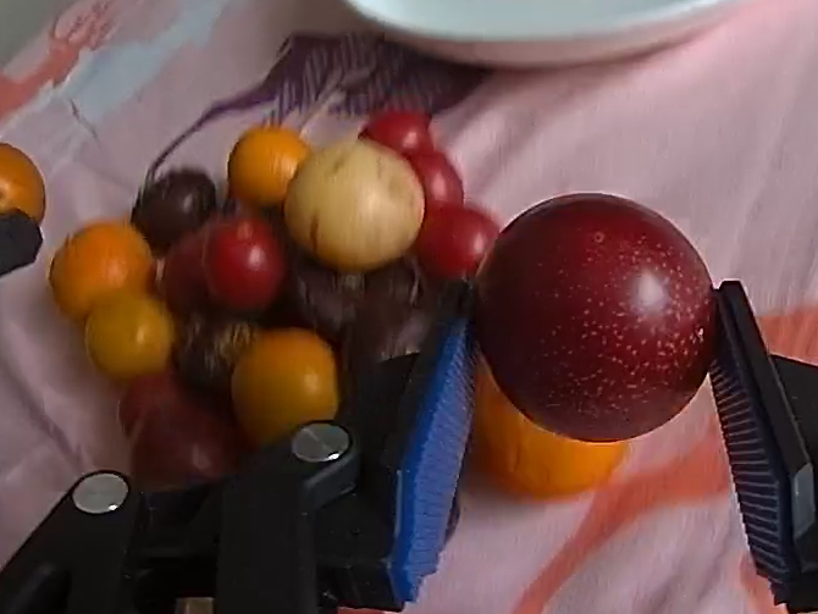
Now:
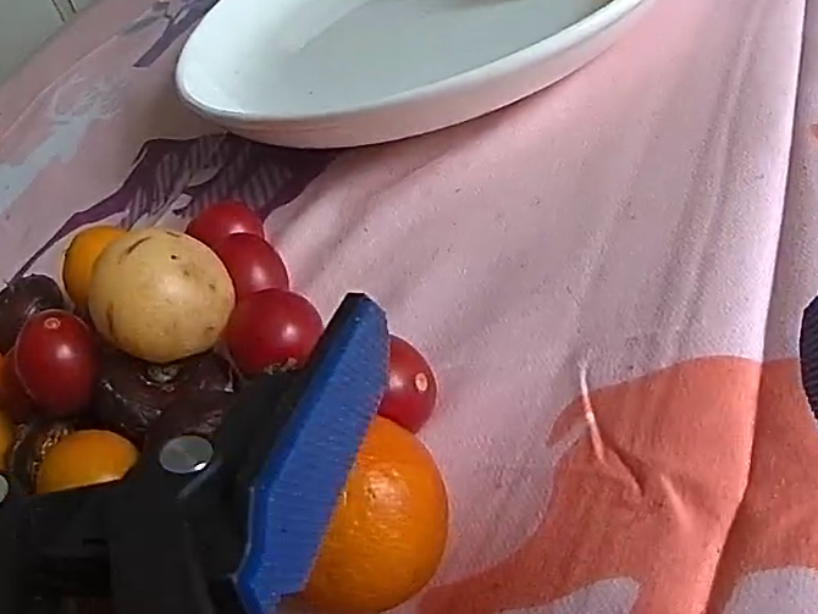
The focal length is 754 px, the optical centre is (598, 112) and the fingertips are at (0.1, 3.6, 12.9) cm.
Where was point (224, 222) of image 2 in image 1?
[398, 131]
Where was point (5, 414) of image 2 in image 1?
[171, 310]
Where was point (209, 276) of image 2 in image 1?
[407, 192]
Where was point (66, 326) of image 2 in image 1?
[258, 232]
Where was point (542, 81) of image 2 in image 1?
[702, 21]
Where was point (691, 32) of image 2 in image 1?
out of view
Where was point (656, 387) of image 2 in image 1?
[807, 317]
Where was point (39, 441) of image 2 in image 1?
[216, 337]
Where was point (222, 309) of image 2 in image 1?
[416, 221]
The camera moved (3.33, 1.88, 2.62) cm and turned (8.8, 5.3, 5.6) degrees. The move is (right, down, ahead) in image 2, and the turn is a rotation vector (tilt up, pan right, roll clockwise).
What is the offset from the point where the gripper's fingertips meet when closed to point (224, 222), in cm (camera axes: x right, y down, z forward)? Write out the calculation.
In image 1: (398, 131)
Lens distortion: too large to triangulate
Depth ≈ 23.3 cm
Right of the camera ≈ -12.8 cm
Down from the camera ≈ 3.8 cm
From the fingertips = (right, down, depth) - fingertips = (-12.8, 3.8, 23.3) - (0.1, 3.6, 12.9) = (-12.9, 0.2, 10.4) cm
If I closed now, would that point be between the fingertips? no
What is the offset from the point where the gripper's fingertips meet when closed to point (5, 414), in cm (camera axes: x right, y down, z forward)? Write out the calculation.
In image 1: (171, 310)
Lens distortion: too large to triangulate
Depth ≈ 17.5 cm
Right of the camera ≈ -19.5 cm
Down from the camera ≈ 9.9 cm
From the fingertips = (right, down, depth) - fingertips = (-19.5, 9.9, 17.5) - (0.1, 3.6, 12.9) = (-19.6, 6.3, 4.6) cm
If I closed now, would that point be between the fingertips? no
